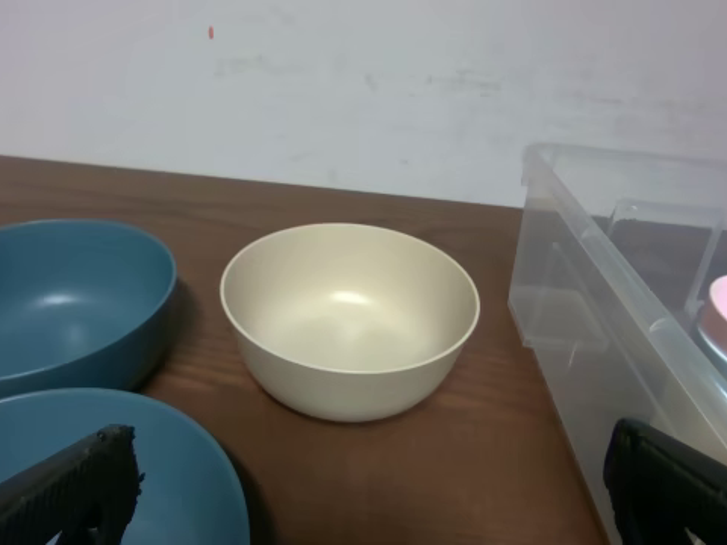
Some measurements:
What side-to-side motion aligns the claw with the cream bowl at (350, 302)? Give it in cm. Left: 1.0cm
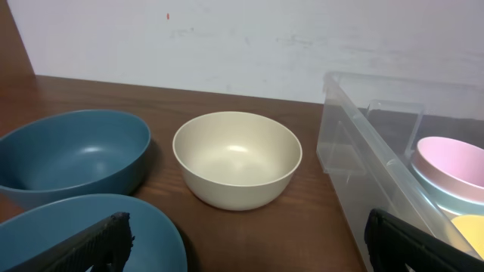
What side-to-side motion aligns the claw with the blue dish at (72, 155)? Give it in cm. Left: 25.1cm
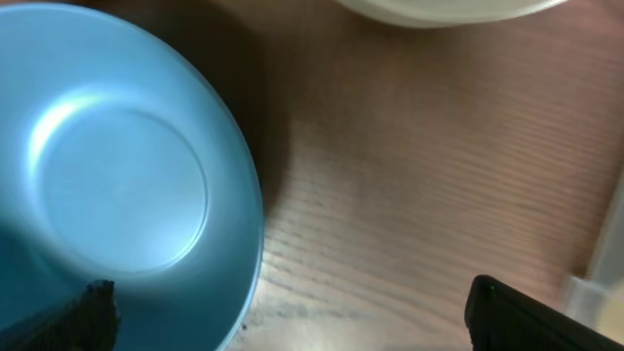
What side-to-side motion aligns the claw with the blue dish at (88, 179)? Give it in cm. Left: 10.9cm
